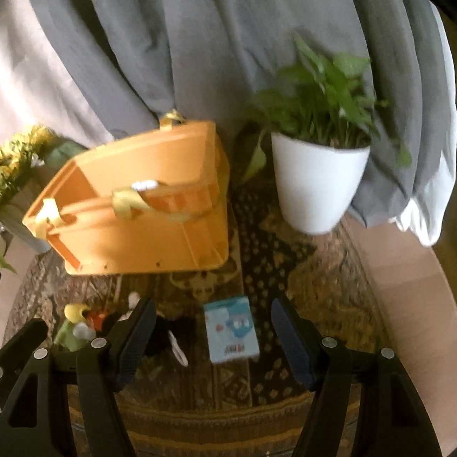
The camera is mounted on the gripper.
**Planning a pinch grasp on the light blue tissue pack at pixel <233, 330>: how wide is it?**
Approximately 5.2 cm

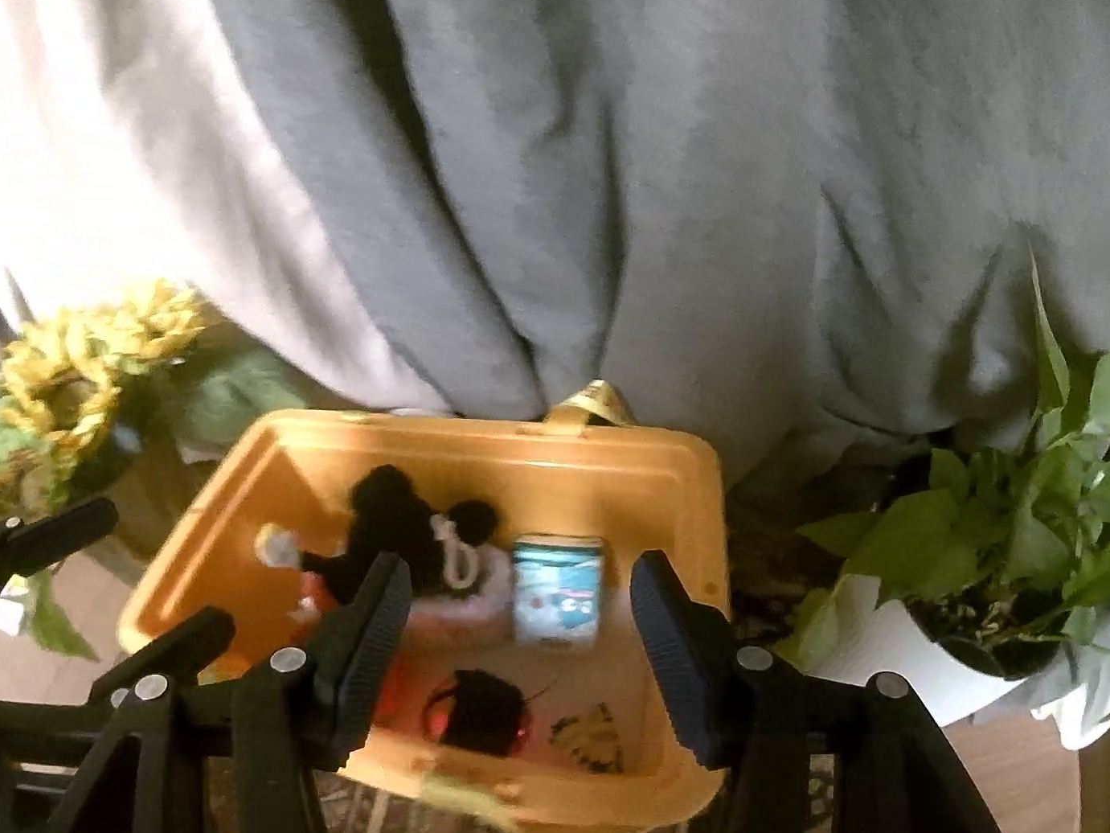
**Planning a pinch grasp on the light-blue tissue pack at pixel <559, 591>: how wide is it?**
Approximately 5.4 cm

